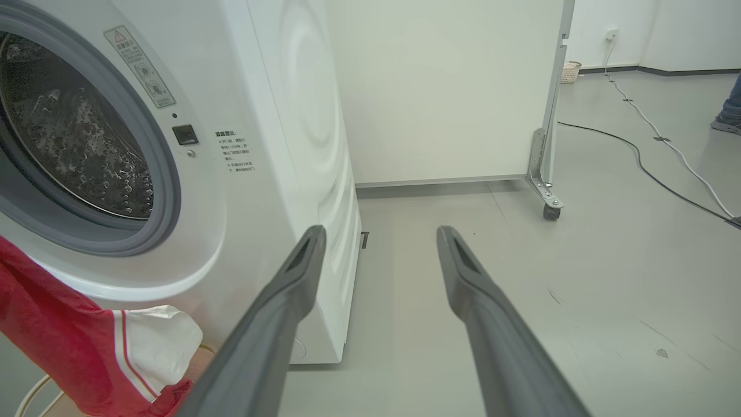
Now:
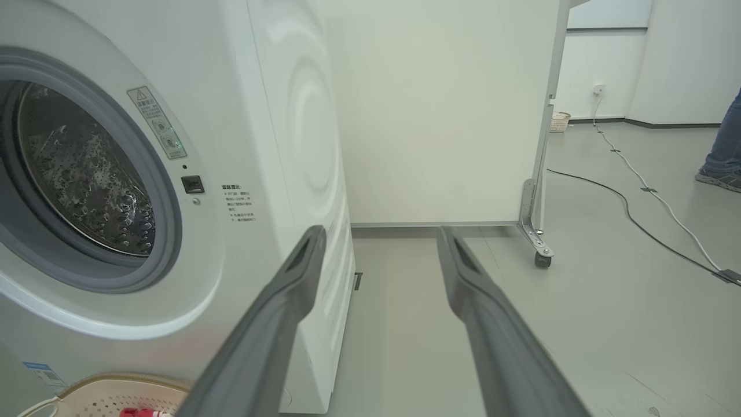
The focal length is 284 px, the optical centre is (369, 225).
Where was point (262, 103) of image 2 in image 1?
[250, 38]
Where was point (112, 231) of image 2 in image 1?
[113, 198]
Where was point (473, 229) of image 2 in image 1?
[480, 184]
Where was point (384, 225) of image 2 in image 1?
[388, 185]
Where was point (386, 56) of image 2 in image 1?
out of view
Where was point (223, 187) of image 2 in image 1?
[217, 135]
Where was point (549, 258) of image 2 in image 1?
[558, 209]
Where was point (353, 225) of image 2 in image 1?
[357, 185]
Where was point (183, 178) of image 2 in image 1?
[174, 128]
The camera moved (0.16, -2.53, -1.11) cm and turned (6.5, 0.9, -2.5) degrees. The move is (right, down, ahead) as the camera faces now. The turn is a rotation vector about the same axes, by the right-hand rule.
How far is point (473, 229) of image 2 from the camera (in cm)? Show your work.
In image 1: (480, 184)
Lens distortion: small
With the camera's turn undone = (480, 184) rotated by (-6.5, -0.9, 2.5) degrees = (475, 221)
Parallax in y = 221 - 229 = -8 px, too small to triangulate
Depth ≈ 112.2 cm
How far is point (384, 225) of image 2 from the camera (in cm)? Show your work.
In image 1: (388, 185)
Lens distortion: small
With the camera's turn undone = (388, 185) rotated by (-6.5, -0.9, 2.5) degrees = (384, 218)
Parallax in y = 218 - 225 = -7 px, too small to triangulate
Depth ≈ 102.1 cm
